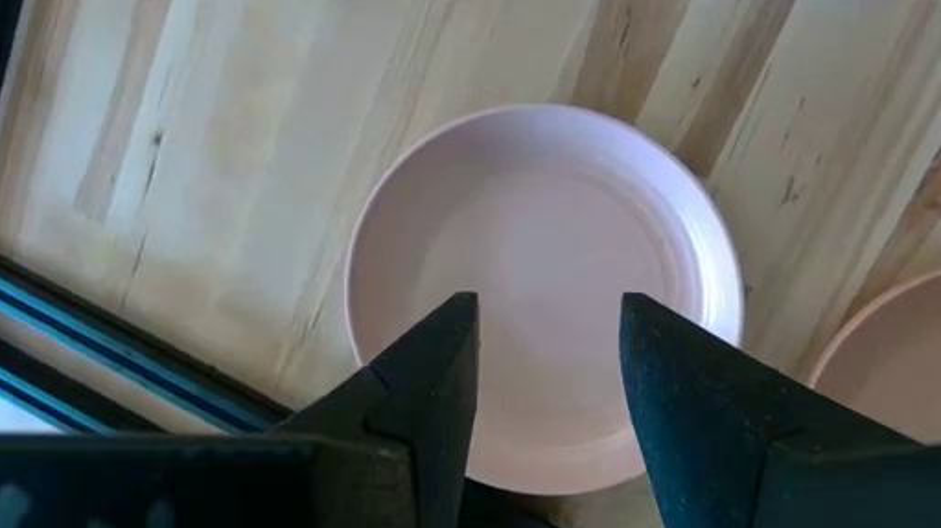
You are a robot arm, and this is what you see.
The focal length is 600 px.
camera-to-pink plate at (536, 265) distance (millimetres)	317
